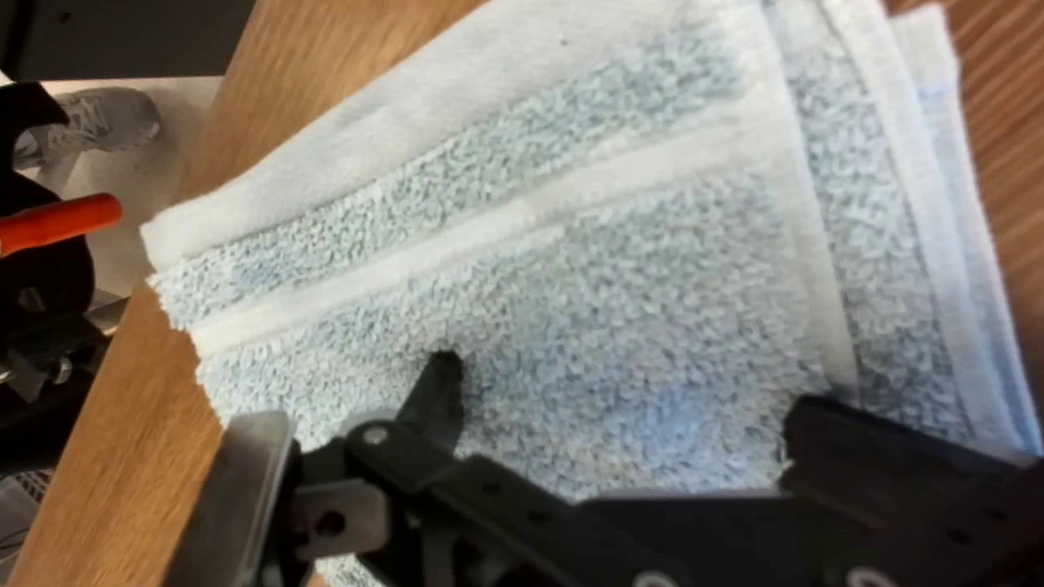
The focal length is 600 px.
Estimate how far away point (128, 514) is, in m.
0.237
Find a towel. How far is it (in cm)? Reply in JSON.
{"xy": [617, 214], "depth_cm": 12.5}
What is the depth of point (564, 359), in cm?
13.9
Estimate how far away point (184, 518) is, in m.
0.227
